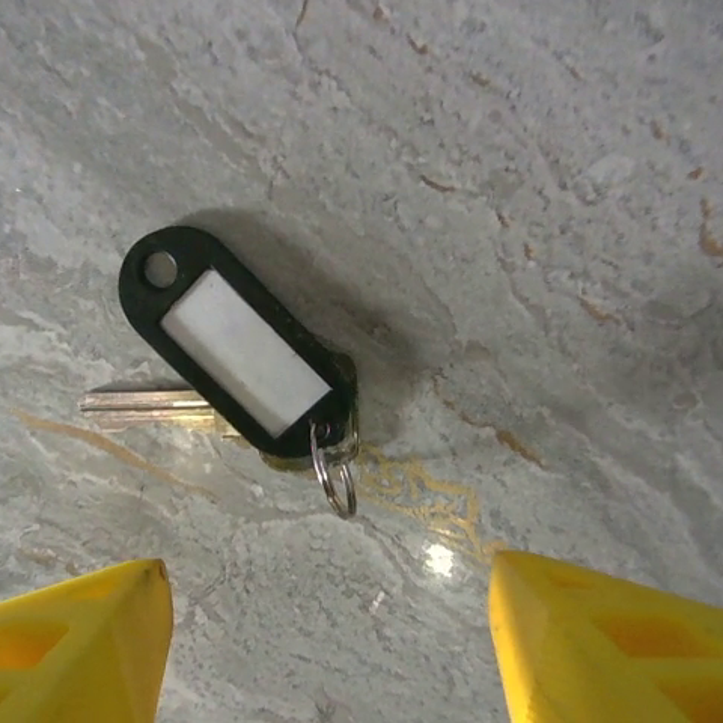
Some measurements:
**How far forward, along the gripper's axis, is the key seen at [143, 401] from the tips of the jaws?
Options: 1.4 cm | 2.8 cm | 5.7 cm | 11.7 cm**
2.8 cm

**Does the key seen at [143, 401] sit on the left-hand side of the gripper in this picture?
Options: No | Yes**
Yes

